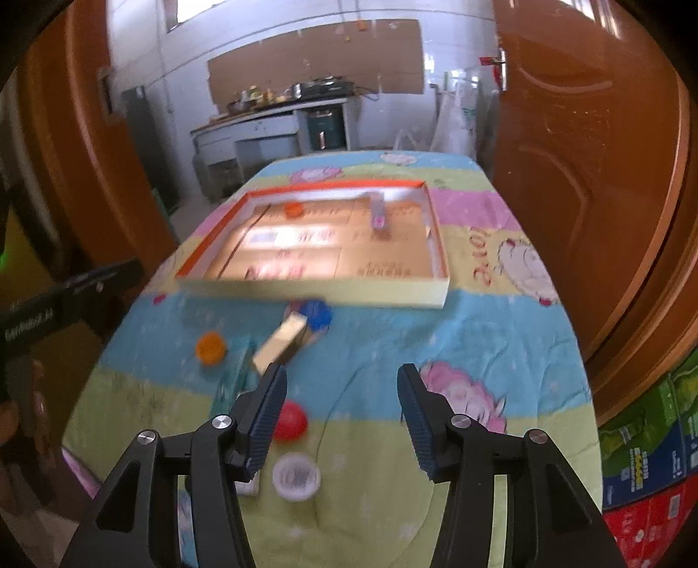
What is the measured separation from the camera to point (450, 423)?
7.3 cm

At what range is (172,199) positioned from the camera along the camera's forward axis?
232.9 centimetres

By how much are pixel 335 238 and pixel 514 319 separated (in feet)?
0.740

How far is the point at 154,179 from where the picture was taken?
2014mm

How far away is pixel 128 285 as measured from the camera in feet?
0.443

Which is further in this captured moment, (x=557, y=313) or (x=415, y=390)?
(x=557, y=313)

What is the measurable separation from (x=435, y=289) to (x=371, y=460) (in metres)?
0.146

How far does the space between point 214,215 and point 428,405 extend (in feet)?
1.632

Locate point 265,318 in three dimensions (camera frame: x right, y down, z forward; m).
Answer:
(-0.077, 0.019, 0.255)

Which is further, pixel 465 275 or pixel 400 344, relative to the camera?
pixel 465 275

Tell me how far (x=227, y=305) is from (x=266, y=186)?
35.0 cm

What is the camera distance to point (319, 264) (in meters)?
0.300

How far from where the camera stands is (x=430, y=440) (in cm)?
6.9

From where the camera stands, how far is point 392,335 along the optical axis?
22.3 centimetres

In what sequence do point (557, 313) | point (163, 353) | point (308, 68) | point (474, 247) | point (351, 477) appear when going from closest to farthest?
1. point (351, 477)
2. point (557, 313)
3. point (163, 353)
4. point (474, 247)
5. point (308, 68)

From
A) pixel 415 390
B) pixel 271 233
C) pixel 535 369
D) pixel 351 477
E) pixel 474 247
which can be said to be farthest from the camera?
pixel 271 233

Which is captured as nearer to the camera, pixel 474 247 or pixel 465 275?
pixel 465 275

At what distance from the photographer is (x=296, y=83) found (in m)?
1.600

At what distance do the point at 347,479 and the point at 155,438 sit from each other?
5.10 inches

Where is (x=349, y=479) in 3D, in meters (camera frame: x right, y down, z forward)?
(0.003, 0.117, 0.147)

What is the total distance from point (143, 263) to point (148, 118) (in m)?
2.736

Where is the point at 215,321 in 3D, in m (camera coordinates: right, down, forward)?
(-0.136, 0.023, 0.261)

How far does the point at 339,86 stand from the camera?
1238 mm
